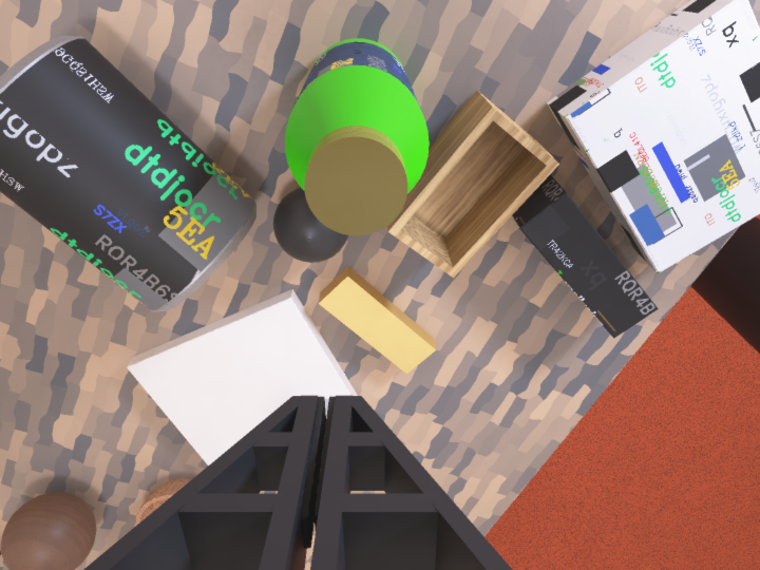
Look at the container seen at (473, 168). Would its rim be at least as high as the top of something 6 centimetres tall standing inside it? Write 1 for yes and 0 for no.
0
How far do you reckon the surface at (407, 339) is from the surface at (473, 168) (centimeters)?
11 centimetres
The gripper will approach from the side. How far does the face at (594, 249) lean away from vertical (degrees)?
90 degrees
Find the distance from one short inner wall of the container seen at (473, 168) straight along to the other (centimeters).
7 centimetres
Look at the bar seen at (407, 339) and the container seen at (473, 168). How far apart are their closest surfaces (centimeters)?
4 centimetres
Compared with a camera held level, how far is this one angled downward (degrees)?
61 degrees
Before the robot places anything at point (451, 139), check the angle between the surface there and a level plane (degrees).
90 degrees
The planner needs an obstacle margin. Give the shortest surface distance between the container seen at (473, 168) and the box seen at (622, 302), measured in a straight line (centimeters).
1 centimetre
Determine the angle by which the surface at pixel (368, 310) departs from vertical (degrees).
90 degrees
